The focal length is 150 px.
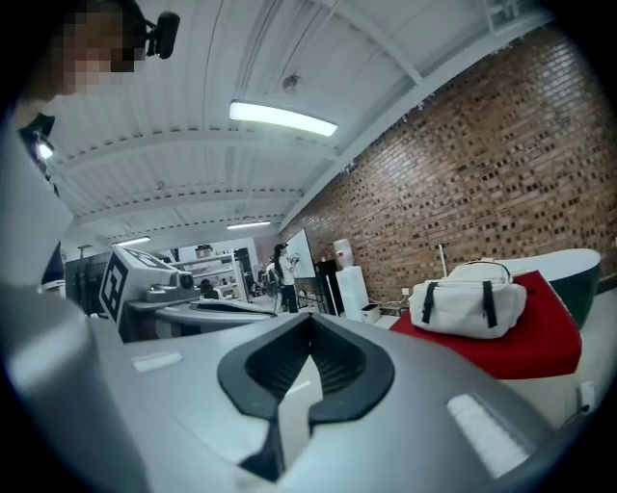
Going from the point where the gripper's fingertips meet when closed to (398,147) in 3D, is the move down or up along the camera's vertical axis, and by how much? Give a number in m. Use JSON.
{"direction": "up", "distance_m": 1.195}

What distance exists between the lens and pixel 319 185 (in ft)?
9.316

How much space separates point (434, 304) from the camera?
34.2cm

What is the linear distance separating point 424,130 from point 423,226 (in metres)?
1.091

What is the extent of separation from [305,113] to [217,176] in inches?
72.43

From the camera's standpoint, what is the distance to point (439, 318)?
320mm

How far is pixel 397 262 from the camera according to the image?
1.728 metres

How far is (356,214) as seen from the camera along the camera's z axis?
7.230ft

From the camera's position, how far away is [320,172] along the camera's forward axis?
2754 mm

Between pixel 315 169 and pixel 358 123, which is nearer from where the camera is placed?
pixel 358 123

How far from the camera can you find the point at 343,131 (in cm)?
191.2

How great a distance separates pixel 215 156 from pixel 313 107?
151.5cm

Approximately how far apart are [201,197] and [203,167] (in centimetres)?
82.1

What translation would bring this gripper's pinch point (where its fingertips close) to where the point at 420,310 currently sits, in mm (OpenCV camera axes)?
(365, 176, 282)

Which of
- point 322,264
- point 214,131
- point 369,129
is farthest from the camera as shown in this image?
point 322,264

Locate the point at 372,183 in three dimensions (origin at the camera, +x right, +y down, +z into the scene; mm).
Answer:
(834, -811, 1858)

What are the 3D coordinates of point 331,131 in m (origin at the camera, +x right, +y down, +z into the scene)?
(0.216, -1.292, 1.454)

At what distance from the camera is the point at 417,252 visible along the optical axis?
148.7cm

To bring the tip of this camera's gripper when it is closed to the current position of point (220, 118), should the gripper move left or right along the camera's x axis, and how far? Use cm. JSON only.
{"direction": "left", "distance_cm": 105.1}

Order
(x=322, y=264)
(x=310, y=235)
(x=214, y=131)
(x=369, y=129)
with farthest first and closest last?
1. (x=310, y=235)
2. (x=322, y=264)
3. (x=369, y=129)
4. (x=214, y=131)

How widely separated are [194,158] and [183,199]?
1.082m

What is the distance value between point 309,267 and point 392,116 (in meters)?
2.552

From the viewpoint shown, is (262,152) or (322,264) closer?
(262,152)

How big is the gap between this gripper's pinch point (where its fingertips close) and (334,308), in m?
2.419

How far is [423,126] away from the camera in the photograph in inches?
43.52

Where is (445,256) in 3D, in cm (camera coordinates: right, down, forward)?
(141.5, 16.0, 121.9)

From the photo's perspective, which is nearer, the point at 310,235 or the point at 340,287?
the point at 340,287
